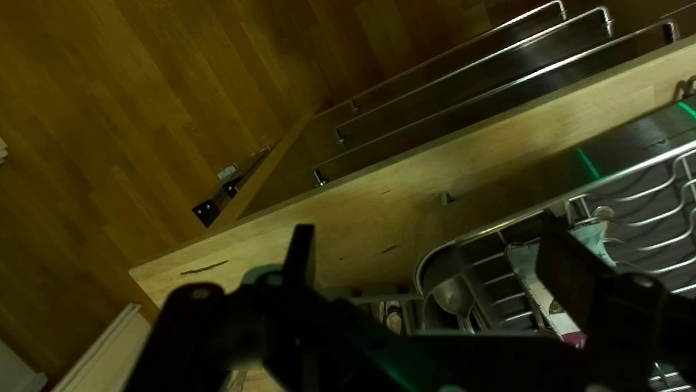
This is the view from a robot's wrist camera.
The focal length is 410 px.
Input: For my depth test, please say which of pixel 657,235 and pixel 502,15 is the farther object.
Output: Pixel 502,15.
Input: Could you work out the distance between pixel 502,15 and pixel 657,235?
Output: 0.95 metres.
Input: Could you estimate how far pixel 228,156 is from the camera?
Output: 1.54 metres.
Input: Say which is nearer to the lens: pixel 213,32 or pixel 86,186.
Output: Pixel 213,32.
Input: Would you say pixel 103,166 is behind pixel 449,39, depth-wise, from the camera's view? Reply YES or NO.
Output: YES.
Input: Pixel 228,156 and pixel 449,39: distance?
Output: 0.87 metres.
